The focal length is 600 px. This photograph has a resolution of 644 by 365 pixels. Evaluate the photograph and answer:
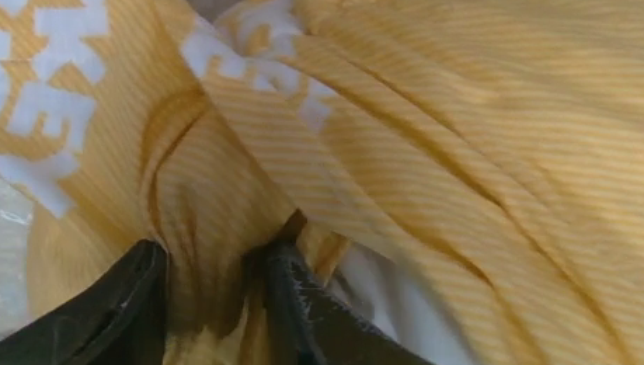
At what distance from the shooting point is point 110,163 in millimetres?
146

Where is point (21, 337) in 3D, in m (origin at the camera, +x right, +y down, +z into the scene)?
(-0.042, 0.022, 0.081)

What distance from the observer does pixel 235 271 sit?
5.71 inches

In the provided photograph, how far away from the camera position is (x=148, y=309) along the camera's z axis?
0.104 meters

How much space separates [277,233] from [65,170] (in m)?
0.056

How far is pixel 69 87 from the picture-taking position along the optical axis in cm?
14.2

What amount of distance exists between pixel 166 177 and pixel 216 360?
45mm

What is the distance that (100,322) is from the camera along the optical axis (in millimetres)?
88

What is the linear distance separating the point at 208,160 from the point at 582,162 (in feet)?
0.301

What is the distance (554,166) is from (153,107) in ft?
0.328

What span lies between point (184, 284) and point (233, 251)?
1.4cm

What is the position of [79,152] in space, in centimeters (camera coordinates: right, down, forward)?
(-6.1, -0.7, 14.5)

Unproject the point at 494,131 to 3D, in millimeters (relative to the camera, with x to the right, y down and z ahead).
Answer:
(42, -13, 155)

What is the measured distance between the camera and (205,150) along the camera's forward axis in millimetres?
141

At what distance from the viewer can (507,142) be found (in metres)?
0.155

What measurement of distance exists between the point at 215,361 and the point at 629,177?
0.111m

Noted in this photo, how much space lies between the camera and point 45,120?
0.471 ft

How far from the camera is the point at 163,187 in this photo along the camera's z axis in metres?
0.140
